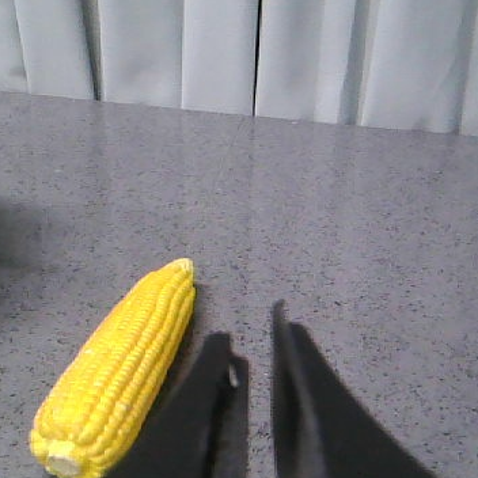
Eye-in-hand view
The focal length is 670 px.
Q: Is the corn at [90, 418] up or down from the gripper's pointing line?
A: down
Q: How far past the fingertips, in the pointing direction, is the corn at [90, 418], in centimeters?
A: ~17.0 cm
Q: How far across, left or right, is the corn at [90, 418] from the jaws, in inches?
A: left: 3.1 in
